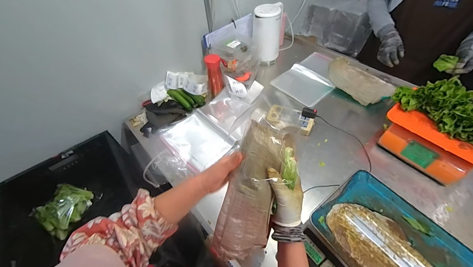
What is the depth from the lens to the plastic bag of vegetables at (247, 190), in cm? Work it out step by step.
Edges: (269, 125), (224, 261)
True size parallel to the image plane ≈ 26.7 cm
Apparent size = √((269 - 224)² + (261 - 125)²) = 143 px
Focal length ≈ 200 px
Distance = focal length · true size / apparent size = 200 · 26.7 / 143 = 37.3 cm
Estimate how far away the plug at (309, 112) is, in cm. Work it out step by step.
Edges: (301, 111), (316, 114)
True size parallel to the image plane ≈ 6.2 cm
Apparent size = √((316 - 301)² + (114 - 111)²) = 15 px
Distance = focal length · true size / apparent size = 200 · 6.2 / 15 = 82.7 cm
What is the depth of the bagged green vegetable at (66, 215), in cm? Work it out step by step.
Edges: (85, 188), (49, 233)
True size parallel to the image plane ≈ 22.8 cm
Apparent size = √((85 - 49)² + (233 - 188)²) = 58 px
Distance = focal length · true size / apparent size = 200 · 22.8 / 58 = 78.6 cm
